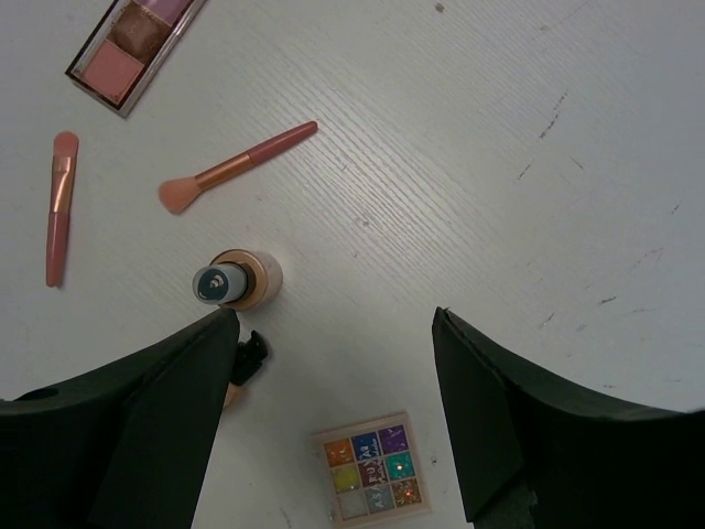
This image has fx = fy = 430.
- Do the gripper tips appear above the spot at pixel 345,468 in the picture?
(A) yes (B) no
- (A)
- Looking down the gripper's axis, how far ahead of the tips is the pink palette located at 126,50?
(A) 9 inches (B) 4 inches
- (A)
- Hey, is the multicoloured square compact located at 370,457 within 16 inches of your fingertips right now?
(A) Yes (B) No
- (A)
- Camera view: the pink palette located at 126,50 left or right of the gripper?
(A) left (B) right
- (A)
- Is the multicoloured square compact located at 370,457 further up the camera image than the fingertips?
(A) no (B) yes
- (A)
